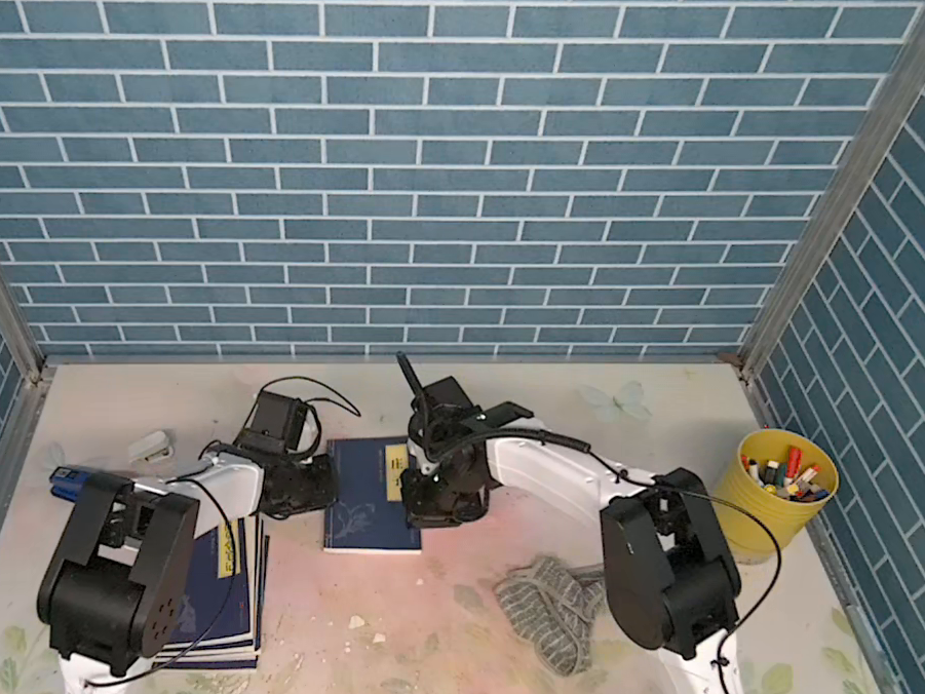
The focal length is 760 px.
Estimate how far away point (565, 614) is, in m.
0.91
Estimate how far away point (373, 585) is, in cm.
98.6
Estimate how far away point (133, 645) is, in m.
0.56
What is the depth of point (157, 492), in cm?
61.2
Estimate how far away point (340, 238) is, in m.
1.09
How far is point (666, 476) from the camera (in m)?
0.63
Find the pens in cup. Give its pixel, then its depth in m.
(787, 479), 0.959 m
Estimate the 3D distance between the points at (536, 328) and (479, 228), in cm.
23.0
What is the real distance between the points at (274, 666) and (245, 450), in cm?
27.7
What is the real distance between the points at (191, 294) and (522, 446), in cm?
64.9
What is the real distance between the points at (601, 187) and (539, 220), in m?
0.09
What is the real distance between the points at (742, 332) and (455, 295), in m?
0.49
